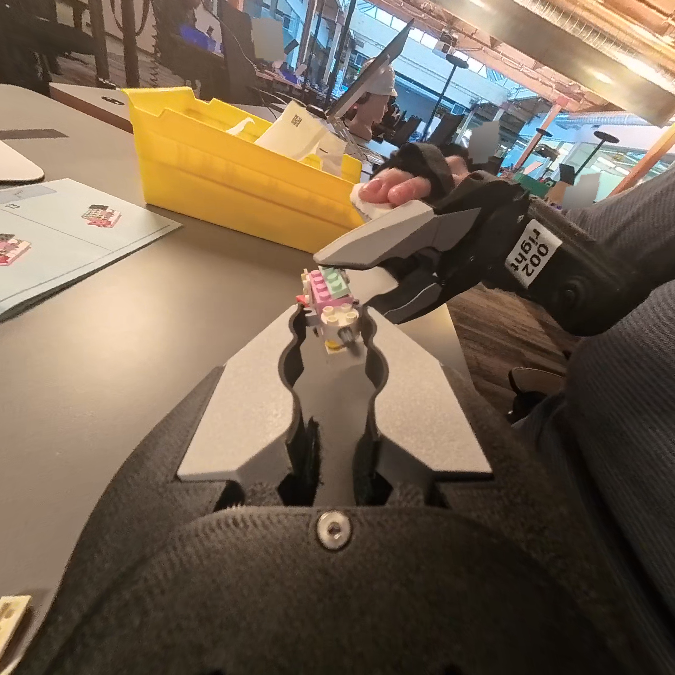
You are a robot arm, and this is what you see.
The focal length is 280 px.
Let me know the depth of the pale blue instruction booklet @ <73, 233>. Tell me briefly.

Maybe 244 millimetres.

The bench @ <109, 347> — depth? Tell me briefly.

About 181 millimetres from the camera.

depth from camera for the small brick model @ <330, 303>
Tell me briefly.

It's about 123 millimetres away.

What's the camera's distance to the yellow bin @ <226, 171>? Tell me briefly.

Looks like 308 millimetres.

Figure out whether the spot at pixel <604, 544> or the spot at pixel <382, 223> is nearer the camera. Tell me briefly.

The spot at pixel <382, 223>, I think.

camera to the spot at pixel <288, 247> distance pls
Tell me briefly.

Roughly 382 millimetres.

